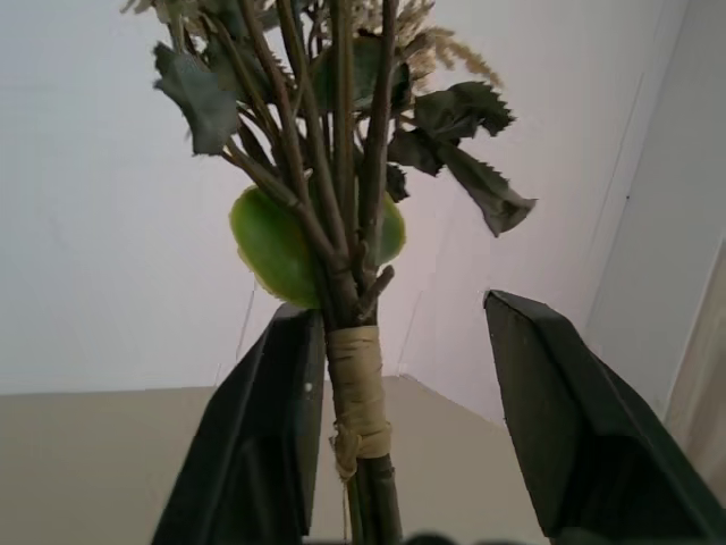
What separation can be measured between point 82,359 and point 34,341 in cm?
5.1

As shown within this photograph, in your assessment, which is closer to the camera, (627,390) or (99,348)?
(627,390)

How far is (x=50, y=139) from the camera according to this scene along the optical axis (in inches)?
16.71

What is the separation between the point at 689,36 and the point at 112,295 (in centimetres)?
130.0

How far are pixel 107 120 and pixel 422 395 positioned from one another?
67.1 cm

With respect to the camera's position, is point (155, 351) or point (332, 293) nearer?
point (332, 293)

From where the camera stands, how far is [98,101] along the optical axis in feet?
1.451

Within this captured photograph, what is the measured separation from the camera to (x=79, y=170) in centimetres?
44.8

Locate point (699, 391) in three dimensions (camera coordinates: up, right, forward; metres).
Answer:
(-0.280, 0.817, 1.077)

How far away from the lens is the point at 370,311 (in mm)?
99

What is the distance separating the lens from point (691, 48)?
1.021m

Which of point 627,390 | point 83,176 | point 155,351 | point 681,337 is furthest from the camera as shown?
point 681,337

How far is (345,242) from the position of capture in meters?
0.095

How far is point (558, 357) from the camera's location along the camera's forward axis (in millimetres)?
73

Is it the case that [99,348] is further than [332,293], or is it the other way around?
[99,348]

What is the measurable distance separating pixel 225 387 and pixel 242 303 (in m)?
0.570

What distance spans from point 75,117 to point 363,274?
46.7cm

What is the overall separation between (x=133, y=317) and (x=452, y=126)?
1.661ft

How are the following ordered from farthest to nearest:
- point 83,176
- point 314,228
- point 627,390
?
point 83,176, point 314,228, point 627,390

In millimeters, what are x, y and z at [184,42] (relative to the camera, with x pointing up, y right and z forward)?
(50, -38, 95)

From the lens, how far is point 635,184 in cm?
111.4

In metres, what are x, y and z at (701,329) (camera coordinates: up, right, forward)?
(-0.125, 0.788, 1.031)

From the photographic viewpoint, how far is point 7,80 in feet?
1.289
